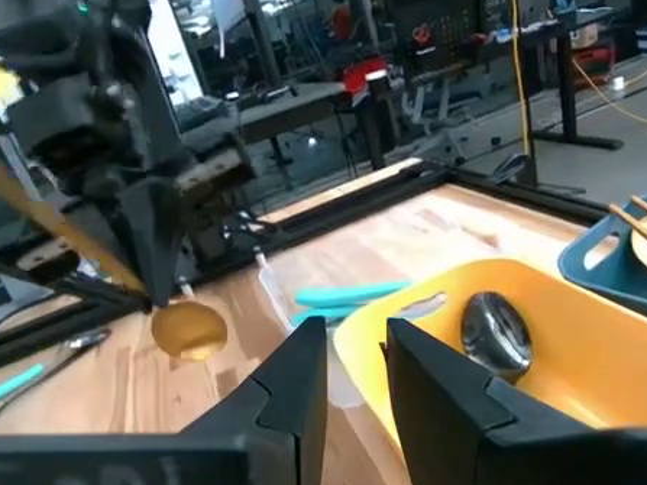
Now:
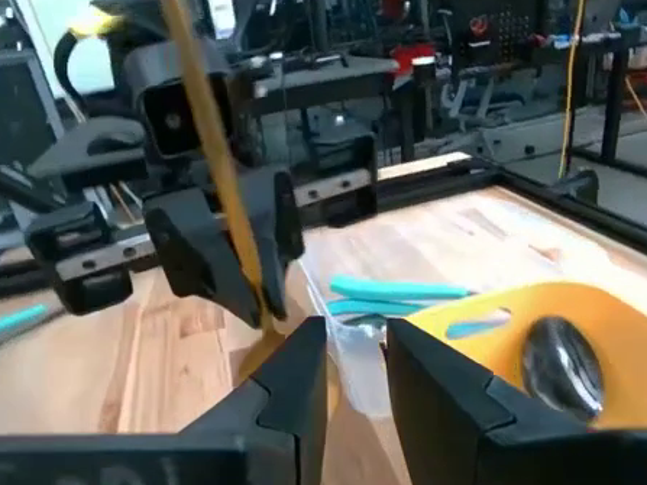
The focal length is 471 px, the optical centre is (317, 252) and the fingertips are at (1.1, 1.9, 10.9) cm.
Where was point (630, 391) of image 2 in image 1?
[553, 345]
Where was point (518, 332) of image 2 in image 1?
[456, 310]
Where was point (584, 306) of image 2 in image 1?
[506, 278]
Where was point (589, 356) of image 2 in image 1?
[516, 320]
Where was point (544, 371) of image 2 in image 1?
[477, 338]
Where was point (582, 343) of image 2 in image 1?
[510, 311]
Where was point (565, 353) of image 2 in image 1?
[493, 321]
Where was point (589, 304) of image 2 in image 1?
[511, 276]
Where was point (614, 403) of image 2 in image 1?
[540, 358]
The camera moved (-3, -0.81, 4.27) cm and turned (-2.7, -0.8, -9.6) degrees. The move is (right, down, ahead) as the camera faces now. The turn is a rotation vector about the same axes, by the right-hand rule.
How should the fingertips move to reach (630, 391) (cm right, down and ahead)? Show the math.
In image 1: (553, 345)
Lens distortion: small
Corrected for the turn = (553, 345) rotated by (2.7, 0.8, 9.6) degrees = (542, 361)
Shift in x = 542 - 630 = -88 px
Pixels from centre = 542 - 317 = 225 px
Depth = (focal length * move right - pixels from centre * move ahead) / shift = (471 * (-3) - 225 * 4.27) / (-88) = (-1413 - 960.75) / (-88) = -2373.75 / (-88) = 27.0 cm
Right of the camera ~ 18.2 cm
Down from the camera ~ 8.0 cm
From the fingertips = (right, down, depth) - fingertips = (18.2, 8.0, 27.0) - (1.1, 1.9, 10.9) = (17.1, 6.1, 16.1) cm
Between the fingers? no
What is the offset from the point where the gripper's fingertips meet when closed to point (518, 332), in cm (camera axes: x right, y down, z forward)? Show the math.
In image 1: (456, 310)
Lens distortion: small
Corrected for the turn = (456, 310) rotated by (2.7, 0.8, 9.6) degrees = (453, 311)
Shift in x = 453 - 518 = -65 px
Pixels from centre = 453 - 317 = 136 px
Depth = (focal length * move right - pixels from centre * move ahead) / shift = (471 * (-3) - 136 * 4.27) / (-65) = (-1413 - 580.72) / (-65) = -1993.72 / (-65) = 30.7 cm
Right of the camera = (x - centre x) * depth / focal length = (518 - 317) * 30.7 / 471 = 13.1 cm
Down from the camera = (y - centre y) * depth / focal length = (332 - 252) * 30.7 / 471 = 5.2 cm
From the fingertips = (right, down, depth) - fingertips = (13.1, 5.2, 30.7) - (1.1, 1.9, 10.9) = (12.0, 3.3, 19.8) cm
Between the fingers? no
